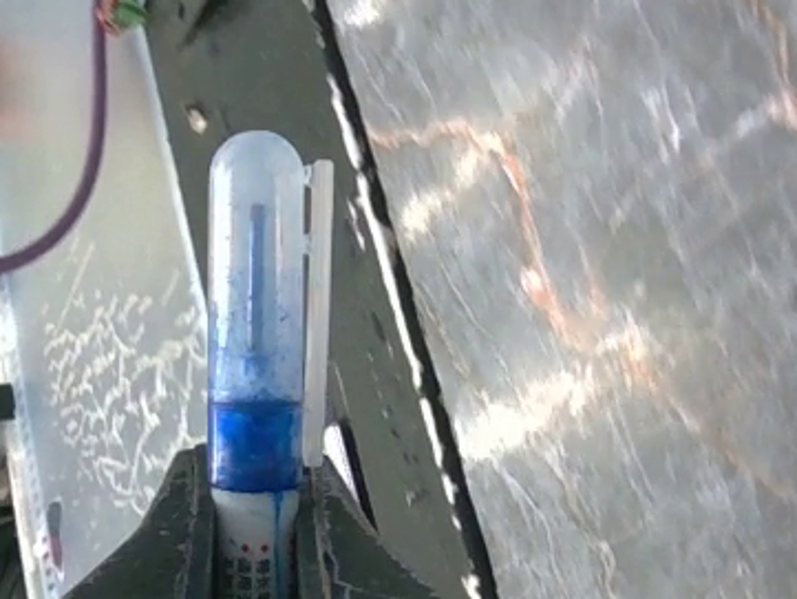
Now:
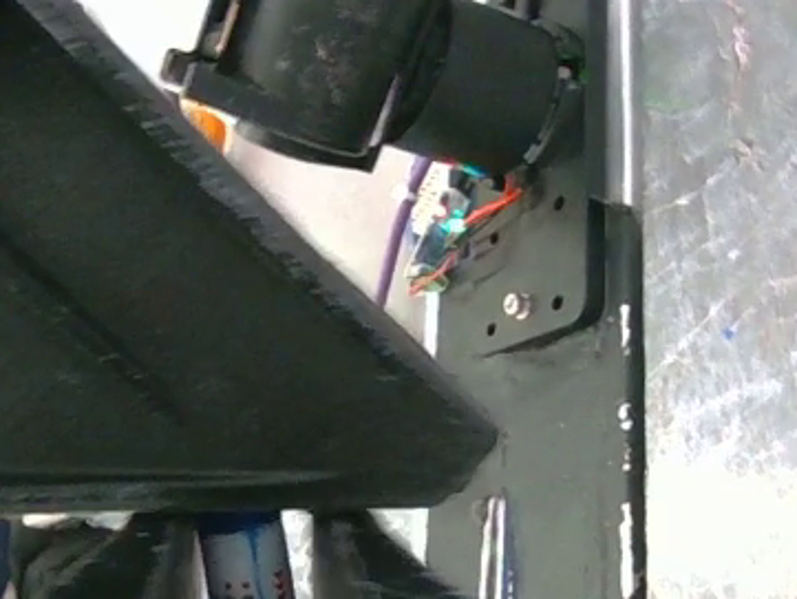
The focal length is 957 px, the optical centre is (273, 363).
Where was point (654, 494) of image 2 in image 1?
[347, 45]
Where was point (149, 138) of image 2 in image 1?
moved
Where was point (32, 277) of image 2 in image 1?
out of view
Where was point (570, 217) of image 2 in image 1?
out of view
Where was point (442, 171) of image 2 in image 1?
out of view
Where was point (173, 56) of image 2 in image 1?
out of view
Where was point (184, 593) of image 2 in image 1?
on the gripper
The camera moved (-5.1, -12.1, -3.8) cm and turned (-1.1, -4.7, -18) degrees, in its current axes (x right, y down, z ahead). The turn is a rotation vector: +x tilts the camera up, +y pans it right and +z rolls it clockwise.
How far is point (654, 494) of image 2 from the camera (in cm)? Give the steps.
Match in image 1: (347, 45)
Lens distortion: small
Corrected for the turn = (347, 45) rotated by (1.1, 4.7, 18) degrees = (526, 72)
Shift in y = 72 - 494 = -422 px
Pixels from centre = 72 - 363 = -291 px
Depth = (focal length × move down - pixels from centre × move ahead) / shift = (957 × (-12.1) - (-291) × (-3.8)) / (-422) = (-11579.7 - 1105.8) / (-422) = -12685.5 / (-422) = 30.1 cm
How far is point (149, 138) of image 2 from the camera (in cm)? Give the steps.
Match in image 1: it moved, so can't triangulate
Depth ≈ 10.3 cm
